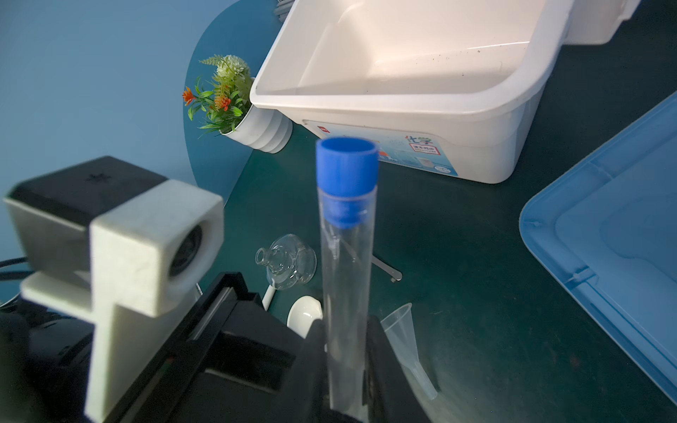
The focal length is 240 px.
Turn this photo upside down. Is the funnel located at [398, 323] then to the left or right of the gripper? -> Left
A robot must accept the correct claim about distance to the camera. Which does it accept: the test tube located at [346, 156] is nearer or the funnel located at [398, 323] is nearer? -> The test tube is nearer
